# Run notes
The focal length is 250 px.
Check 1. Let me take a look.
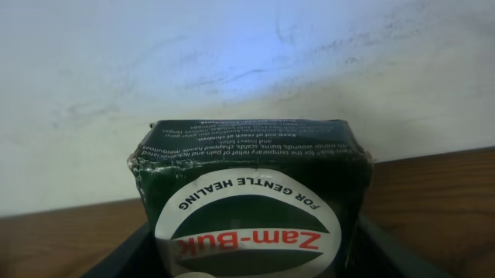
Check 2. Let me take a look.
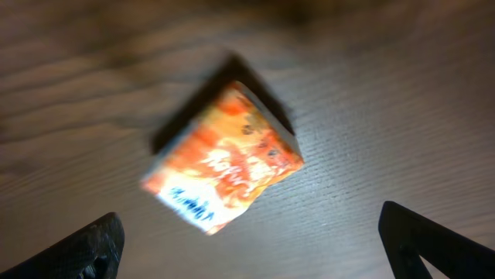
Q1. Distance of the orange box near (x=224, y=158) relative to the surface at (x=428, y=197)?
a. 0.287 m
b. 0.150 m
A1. b

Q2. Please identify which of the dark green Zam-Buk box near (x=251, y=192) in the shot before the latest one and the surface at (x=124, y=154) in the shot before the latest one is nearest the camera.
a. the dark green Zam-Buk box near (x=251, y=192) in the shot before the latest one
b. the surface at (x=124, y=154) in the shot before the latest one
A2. a

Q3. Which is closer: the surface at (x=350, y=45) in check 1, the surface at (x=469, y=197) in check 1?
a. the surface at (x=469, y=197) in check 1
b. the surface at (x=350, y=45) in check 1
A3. b

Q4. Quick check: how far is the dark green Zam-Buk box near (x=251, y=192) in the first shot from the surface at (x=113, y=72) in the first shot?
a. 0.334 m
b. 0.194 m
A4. b

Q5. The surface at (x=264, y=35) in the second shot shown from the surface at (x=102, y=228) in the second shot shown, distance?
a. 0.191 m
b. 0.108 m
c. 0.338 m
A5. b

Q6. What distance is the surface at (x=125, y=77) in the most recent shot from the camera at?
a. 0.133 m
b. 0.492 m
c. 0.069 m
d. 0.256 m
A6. a

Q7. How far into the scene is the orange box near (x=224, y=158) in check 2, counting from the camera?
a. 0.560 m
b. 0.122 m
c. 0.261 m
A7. b

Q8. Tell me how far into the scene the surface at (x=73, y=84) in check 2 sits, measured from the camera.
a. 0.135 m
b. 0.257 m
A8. a

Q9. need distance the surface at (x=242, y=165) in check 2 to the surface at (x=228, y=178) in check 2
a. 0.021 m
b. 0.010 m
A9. b

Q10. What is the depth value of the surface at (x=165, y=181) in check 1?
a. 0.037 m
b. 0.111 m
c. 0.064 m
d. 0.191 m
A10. c

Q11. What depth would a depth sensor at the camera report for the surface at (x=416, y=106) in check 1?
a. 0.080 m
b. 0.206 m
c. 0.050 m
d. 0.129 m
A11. b

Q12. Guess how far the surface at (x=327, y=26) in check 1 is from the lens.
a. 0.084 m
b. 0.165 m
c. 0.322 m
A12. b

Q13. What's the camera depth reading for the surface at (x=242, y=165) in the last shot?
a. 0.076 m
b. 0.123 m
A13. b

